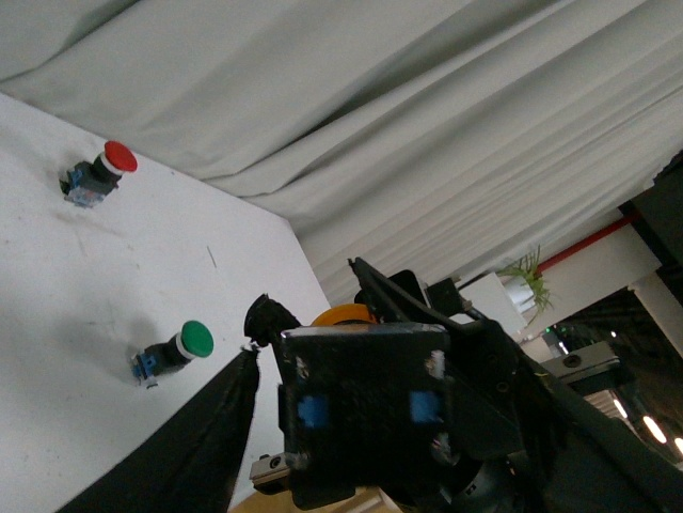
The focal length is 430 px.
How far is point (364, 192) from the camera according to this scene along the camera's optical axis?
3.395 ft

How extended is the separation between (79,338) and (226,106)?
36.1cm

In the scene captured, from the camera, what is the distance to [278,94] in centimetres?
60.6

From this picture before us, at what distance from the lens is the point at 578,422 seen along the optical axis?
0.247 ft

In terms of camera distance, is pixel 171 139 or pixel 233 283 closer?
pixel 171 139

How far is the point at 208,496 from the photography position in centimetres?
7.4

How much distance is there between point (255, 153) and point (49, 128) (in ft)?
0.991

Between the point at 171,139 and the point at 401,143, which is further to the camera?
the point at 401,143

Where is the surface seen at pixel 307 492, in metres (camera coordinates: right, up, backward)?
(-0.007, -0.048, -0.088)

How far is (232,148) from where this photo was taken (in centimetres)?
68.0

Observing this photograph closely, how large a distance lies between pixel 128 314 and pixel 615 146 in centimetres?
146.8

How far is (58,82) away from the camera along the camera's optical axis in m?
0.451

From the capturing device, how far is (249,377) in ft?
0.295

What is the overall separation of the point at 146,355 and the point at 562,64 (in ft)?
3.020

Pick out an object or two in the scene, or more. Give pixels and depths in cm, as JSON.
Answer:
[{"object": "curtain", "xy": [374, 128], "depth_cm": 80.4}]

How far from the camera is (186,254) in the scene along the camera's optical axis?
593 mm

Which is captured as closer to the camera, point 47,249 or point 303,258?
point 47,249

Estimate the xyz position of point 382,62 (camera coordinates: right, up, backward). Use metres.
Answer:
(0.061, 0.298, -0.631)
